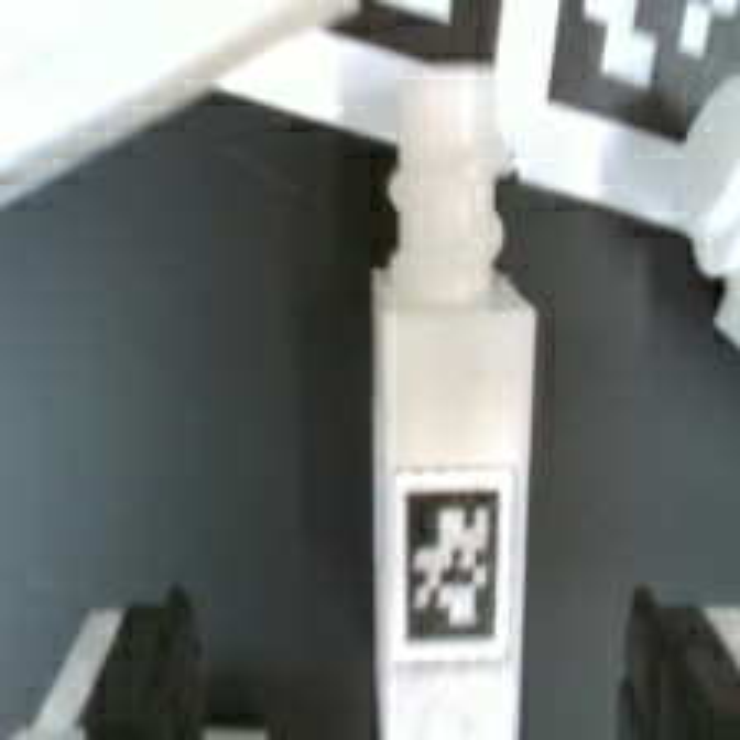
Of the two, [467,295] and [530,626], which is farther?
[530,626]

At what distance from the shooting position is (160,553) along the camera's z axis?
0.471 feet

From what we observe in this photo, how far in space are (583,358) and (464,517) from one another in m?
0.051

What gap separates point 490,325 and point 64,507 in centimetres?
11.4

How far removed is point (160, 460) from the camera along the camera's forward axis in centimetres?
13.9

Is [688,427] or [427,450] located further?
[688,427]

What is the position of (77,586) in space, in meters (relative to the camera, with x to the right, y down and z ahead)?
(-0.082, 0.034, 0.143)

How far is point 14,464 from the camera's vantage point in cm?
13.7

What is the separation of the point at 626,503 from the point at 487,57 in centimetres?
8.2

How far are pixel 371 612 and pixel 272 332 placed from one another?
5.4cm

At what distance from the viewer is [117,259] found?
0.130 m

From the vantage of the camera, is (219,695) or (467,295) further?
(219,695)

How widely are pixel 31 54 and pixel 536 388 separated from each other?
13.3cm

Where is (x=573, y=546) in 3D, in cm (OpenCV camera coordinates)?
(5.7, 3.0, 15.2)

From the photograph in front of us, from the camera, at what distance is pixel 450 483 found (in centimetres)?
11.3

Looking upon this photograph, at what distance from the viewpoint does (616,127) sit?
0.133 m

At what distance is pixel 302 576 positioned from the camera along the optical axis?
0.148 m

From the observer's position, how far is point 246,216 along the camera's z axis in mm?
131

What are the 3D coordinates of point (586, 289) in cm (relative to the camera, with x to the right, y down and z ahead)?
(5.6, -1.1, 14.0)

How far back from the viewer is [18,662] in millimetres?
146
